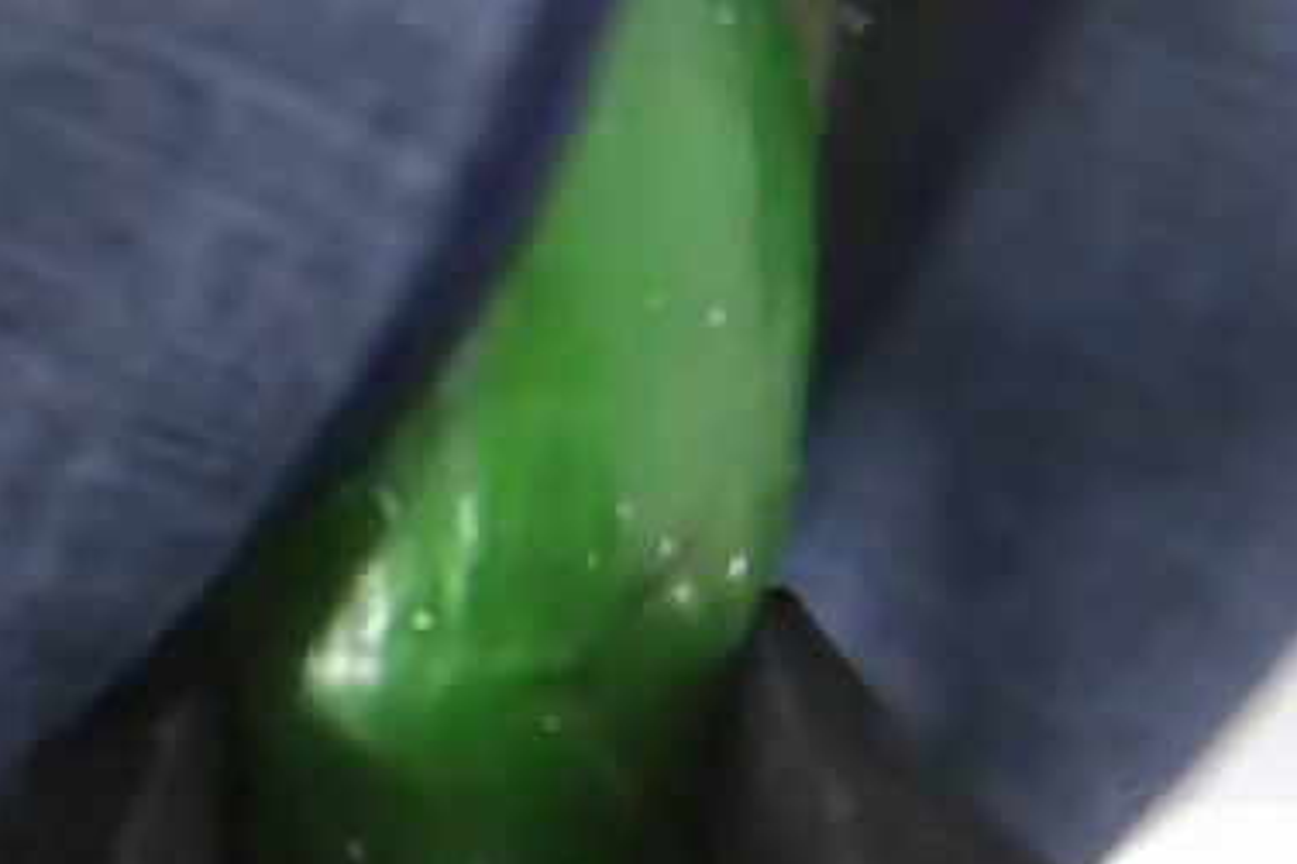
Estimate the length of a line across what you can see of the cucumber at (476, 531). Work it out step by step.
Real size: about 2.6 cm
Edges: (318, 516), (770, 561)
Size in the image = sqrt((770 - 318)^2 + (561 - 516)^2) = 454 px
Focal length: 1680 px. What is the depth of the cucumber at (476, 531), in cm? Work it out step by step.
Depth = focal length * real size / size in the image = 1680 * 2.6 / 454 = 9.6 cm
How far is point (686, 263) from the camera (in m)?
0.09
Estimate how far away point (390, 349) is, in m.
0.09
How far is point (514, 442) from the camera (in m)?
0.09
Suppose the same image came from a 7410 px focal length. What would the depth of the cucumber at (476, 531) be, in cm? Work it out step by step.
Depth = focal length * real size / size in the image = 7410 * 2.6 / 454 = 42.4 cm
